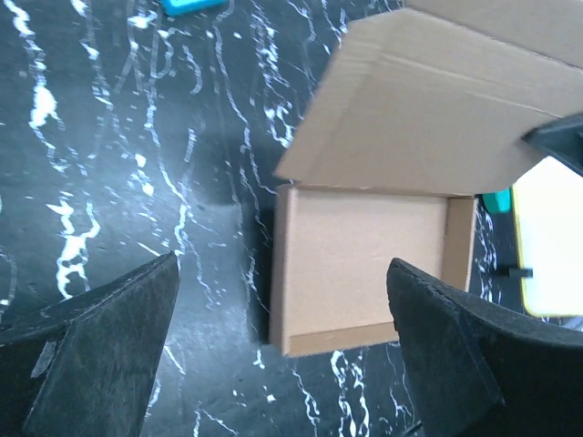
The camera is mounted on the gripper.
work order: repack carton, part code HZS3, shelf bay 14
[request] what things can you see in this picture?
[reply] there's a cardboard box, parts of some teal or green objects, a pale yellowish item at the right edge, and dark gripper fingers.
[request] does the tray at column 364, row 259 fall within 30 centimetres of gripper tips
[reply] Yep.
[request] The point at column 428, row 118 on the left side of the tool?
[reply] Nope.
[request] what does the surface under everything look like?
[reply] it's a dark, shiny surface with a white marble-like pattern.
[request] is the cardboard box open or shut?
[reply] it's open, with its flap raised.
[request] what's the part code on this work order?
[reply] HZS3
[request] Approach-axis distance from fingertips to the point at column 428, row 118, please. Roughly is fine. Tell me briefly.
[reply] 12 centimetres from the fingertips.
